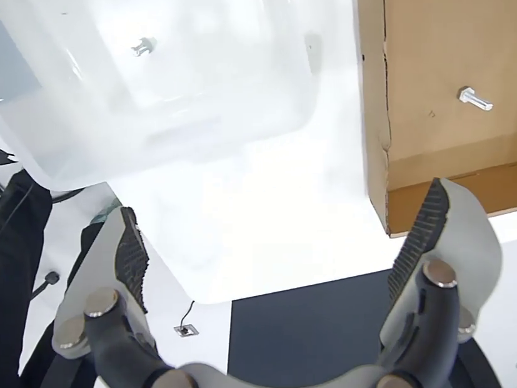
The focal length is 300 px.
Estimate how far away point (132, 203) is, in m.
0.339
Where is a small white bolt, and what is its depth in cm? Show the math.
Location: (476, 99)
Endpoints: (459, 90), (489, 110)
Apparent size = sqrt((489 - 459)^2 + (110 - 90)^2) = 36 px
Actual size ≈ 3.4 cm
Depth = focal length * actual size / apparent size = 300 * 3.4 / 36 = 28.3 cm
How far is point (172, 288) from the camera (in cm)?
164.5
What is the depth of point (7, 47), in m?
0.232
